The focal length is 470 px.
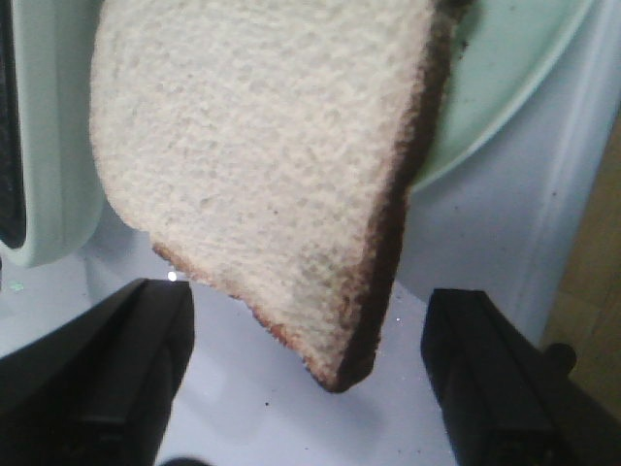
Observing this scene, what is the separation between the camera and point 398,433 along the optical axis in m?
0.18

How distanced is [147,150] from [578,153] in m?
0.14

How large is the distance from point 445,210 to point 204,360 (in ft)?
0.53

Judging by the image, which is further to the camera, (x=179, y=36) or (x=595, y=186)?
(x=179, y=36)

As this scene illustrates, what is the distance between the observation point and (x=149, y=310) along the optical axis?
9.8 centimetres

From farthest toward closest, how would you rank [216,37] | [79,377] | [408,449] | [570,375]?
1. [570,375]
2. [408,449]
3. [216,37]
4. [79,377]

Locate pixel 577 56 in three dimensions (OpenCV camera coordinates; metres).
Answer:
(0.064, -0.037, 0.116)

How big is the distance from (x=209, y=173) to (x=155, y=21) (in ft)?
0.18

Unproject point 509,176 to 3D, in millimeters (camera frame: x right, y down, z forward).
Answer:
(56, -10, 134)

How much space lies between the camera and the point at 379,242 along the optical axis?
116 mm

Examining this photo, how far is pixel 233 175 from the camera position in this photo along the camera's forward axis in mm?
145

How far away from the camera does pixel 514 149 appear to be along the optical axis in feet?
0.43

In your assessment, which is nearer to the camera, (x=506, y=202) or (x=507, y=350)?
(x=507, y=350)

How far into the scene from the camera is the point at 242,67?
5.46 inches

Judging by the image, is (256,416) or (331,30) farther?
(256,416)

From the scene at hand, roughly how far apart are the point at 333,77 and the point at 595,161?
7.1cm

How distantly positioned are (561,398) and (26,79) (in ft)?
0.69

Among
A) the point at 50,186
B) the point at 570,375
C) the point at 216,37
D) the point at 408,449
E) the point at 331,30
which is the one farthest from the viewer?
the point at 570,375

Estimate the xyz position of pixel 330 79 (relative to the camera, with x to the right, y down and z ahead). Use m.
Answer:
(0.005, -0.033, 0.120)

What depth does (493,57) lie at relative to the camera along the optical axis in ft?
0.41

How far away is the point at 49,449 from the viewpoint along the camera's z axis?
68mm

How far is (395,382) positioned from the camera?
174 mm

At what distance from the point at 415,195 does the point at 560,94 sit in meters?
0.05
